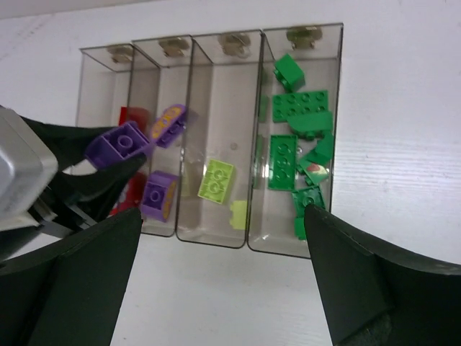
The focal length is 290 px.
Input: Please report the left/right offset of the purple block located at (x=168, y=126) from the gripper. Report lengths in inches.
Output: That's 2.7 inches to the left.
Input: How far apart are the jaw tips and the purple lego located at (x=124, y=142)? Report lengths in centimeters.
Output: The purple lego located at (x=124, y=142) is 16.9 centimeters away.
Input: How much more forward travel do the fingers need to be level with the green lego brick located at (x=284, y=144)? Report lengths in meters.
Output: 0.156 meters from the fingertips.
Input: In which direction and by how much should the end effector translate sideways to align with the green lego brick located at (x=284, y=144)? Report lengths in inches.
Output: Should be 2.6 inches to the right.
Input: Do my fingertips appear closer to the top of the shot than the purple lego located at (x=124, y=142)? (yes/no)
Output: No.
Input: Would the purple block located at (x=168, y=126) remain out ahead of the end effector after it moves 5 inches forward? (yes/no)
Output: yes
